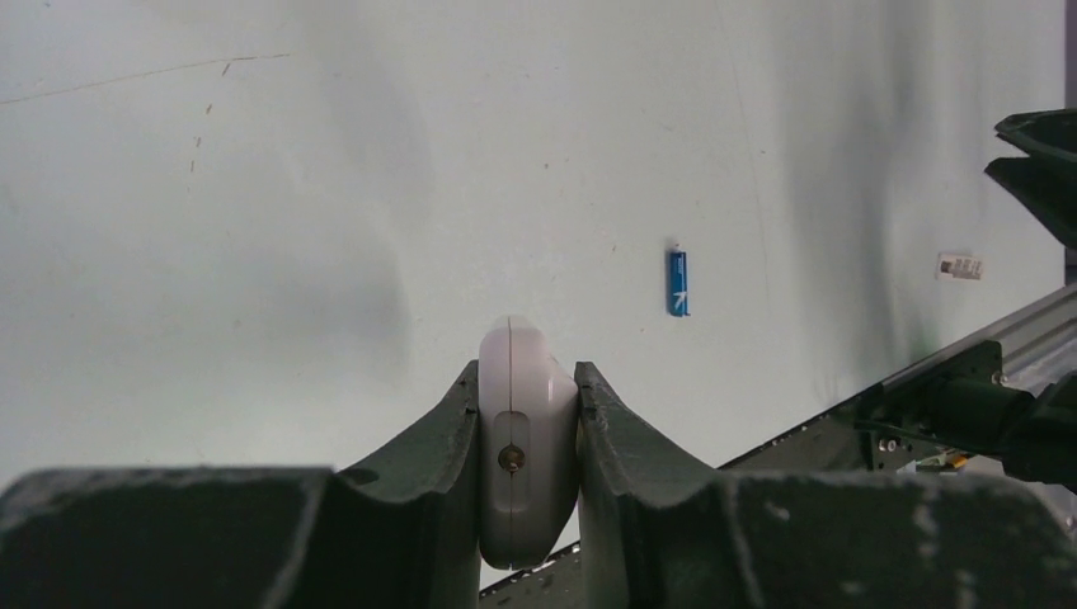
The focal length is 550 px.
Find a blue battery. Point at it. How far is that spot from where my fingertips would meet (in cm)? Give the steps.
Where the fingertips would meet: at (536, 375), depth ≈ 14.9 cm
Blue battery: at (678, 260), depth ≈ 35.5 cm
Ahead = object depth - fingertip depth = 35.5 - 14.9 = 20.6 cm
Right of the fingertips ≈ 9.0 cm
Down from the fingertips ≈ -4.8 cm
Total distance = √(ahead² + right² + down²) = √(20.6² + 9.0² + (-4.8)²) = 23.0 cm
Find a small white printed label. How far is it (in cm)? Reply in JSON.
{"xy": [959, 267], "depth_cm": 50.4}
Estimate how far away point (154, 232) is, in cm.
23.7
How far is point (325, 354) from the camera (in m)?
0.27
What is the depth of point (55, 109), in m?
0.22
